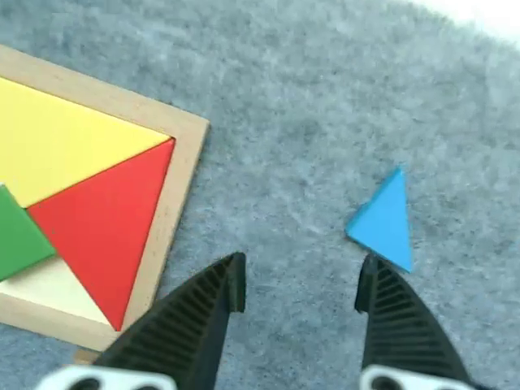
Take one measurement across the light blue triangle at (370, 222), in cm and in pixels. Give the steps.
Physical size ≈ 2.4 cm
Edges: (347, 225), (408, 219)
Apparent size = √((408 − 347)² + (225 − 219)²) = 61 px
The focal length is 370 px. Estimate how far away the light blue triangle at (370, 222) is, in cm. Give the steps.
Depth = focal length × physical size / apparent size = 370 × 2.4 / 61 = 14.6 cm
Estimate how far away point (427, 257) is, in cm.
16.1
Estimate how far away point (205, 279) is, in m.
0.108
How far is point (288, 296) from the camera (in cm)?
16.9
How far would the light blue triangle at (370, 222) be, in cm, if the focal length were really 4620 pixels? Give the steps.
Depth = focal length × physical size / apparent size = 4620 × 2.4 / 61 = 181.8 cm
